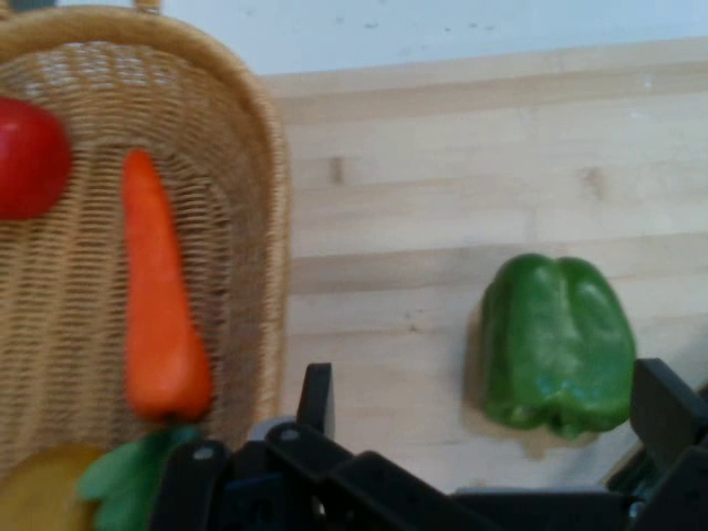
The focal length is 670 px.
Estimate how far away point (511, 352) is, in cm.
30.8
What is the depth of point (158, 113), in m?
0.42
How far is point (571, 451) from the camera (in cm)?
33.8
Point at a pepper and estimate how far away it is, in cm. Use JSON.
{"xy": [556, 343], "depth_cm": 30.5}
